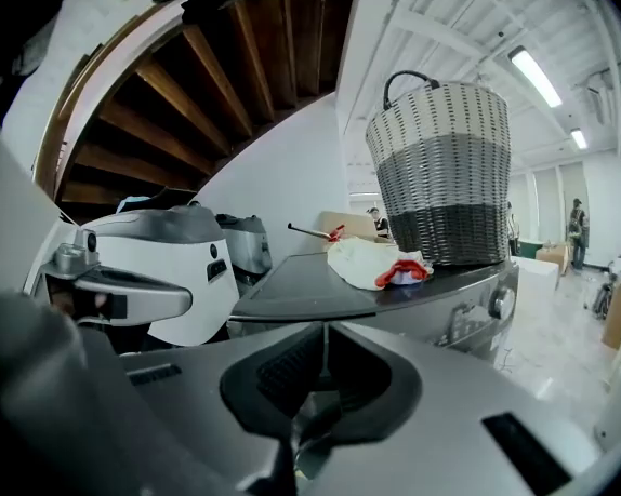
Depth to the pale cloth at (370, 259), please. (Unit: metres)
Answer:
about 0.34 metres
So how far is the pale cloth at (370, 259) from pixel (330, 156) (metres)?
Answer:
about 1.59 metres
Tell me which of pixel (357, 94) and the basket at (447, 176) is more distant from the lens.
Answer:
pixel (357, 94)
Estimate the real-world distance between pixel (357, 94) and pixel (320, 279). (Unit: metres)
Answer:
about 2.00 metres
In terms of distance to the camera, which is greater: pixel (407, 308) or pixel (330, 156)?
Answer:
pixel (330, 156)
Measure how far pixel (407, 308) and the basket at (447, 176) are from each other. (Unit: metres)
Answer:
about 0.29 metres
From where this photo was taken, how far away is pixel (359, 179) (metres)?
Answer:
about 4.54 metres
